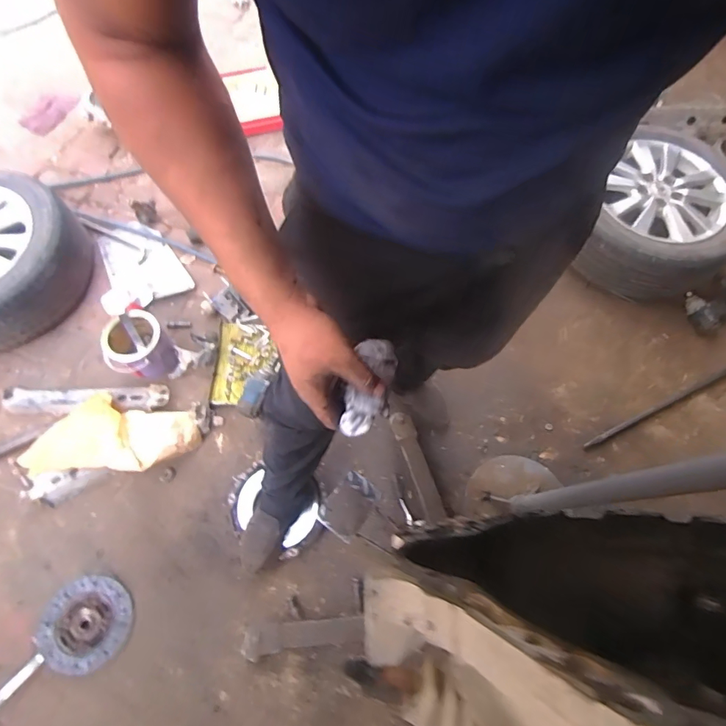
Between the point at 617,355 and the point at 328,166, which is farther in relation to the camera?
the point at 617,355

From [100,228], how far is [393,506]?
4.297 feet

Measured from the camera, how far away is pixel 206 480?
3.856ft

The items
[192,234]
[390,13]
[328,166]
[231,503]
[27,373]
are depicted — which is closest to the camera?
[390,13]

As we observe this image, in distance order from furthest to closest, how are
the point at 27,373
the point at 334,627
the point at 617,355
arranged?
the point at 617,355 > the point at 27,373 > the point at 334,627

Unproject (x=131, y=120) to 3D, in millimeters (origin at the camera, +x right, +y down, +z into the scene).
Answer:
(-177, -186, 334)

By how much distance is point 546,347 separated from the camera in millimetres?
1376

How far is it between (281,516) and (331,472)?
19.2cm

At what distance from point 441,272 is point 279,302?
203mm

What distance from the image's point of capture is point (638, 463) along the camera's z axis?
1217 millimetres

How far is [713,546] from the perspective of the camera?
355mm

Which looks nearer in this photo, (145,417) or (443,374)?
(145,417)

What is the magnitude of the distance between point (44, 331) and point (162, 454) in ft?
1.83

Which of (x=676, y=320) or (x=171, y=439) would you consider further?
(x=676, y=320)

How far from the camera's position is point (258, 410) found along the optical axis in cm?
102.2

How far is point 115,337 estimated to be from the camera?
3.961 ft

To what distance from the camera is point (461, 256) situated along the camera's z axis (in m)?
0.46

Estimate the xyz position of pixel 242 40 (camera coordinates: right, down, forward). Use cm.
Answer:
(-16.0, -42.7, 57.9)

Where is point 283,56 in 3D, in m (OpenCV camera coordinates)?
(-0.064, -0.247, 0.353)

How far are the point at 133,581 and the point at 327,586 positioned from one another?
467 millimetres

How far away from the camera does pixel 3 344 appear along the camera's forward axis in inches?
48.03

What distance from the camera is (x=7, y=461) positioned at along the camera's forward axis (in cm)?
109.7

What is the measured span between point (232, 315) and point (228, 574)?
2.368 ft
